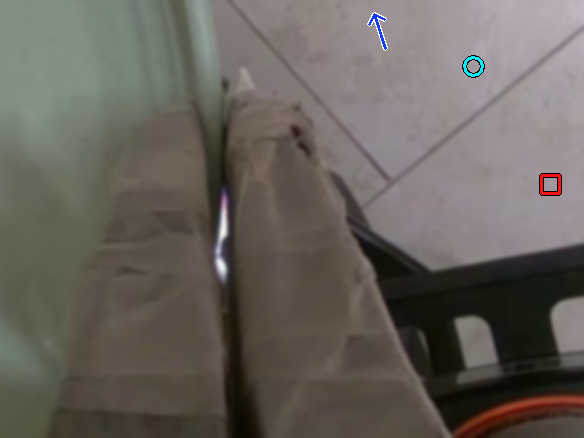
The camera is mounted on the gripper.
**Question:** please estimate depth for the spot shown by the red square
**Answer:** 69.0 cm

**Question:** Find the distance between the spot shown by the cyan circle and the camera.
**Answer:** 68.2 cm

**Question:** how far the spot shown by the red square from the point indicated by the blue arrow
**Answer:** 18.0 cm

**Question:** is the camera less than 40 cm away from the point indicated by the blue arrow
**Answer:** no

